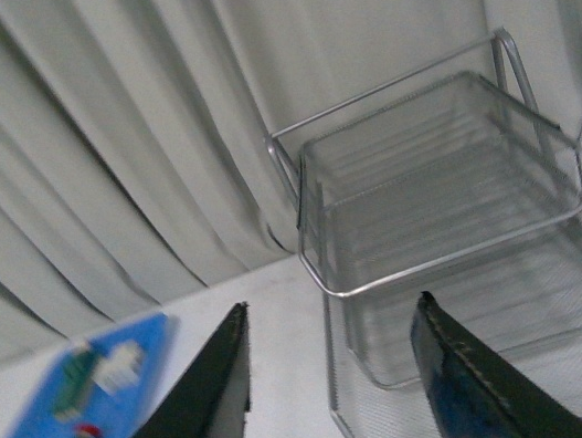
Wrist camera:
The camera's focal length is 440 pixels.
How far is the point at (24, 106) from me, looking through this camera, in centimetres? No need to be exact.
Around 58 cm.
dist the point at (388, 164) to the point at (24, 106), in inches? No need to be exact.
It comes to 21 in.
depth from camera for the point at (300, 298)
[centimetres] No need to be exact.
Roughly 70 cm from the viewpoint.
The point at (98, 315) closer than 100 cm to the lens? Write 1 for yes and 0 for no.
1
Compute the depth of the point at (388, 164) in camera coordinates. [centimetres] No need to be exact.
It's roughly 67 cm from the lens.
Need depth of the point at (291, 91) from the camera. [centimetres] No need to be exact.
Roughly 60 cm.
